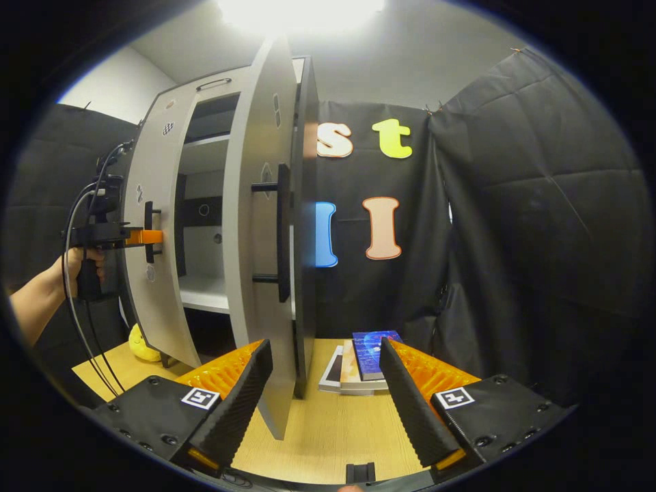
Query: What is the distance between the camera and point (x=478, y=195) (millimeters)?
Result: 655 mm.
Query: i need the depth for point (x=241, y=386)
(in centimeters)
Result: 8.0 cm.
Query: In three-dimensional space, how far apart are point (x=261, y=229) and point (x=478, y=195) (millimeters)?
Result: 779 mm.
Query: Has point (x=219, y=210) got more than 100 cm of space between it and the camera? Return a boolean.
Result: False
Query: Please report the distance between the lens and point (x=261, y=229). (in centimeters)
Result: 23.4 cm.
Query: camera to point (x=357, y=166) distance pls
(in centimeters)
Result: 96.0 cm.
